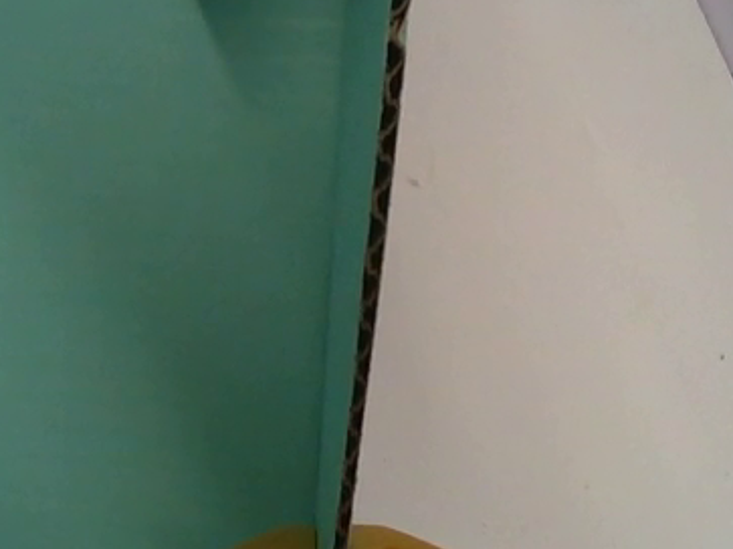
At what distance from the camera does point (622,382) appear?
29.2cm
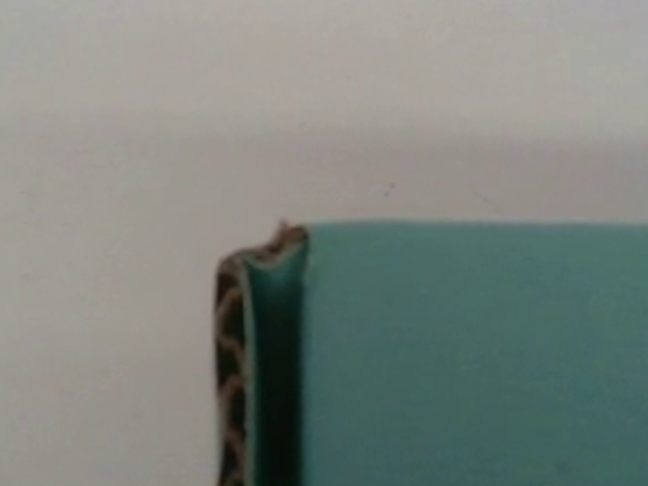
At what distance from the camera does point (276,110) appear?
26.3cm
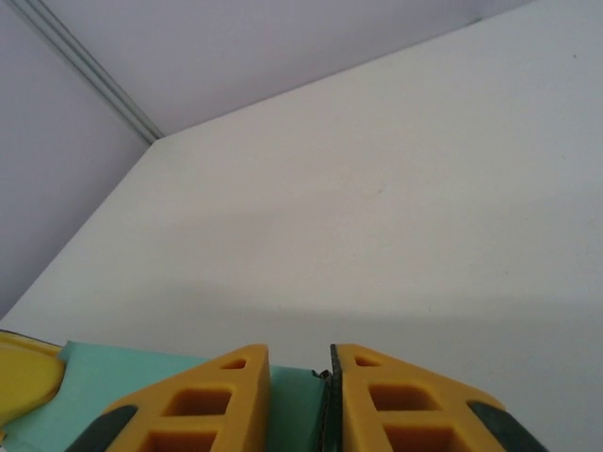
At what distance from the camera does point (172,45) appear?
57.8cm
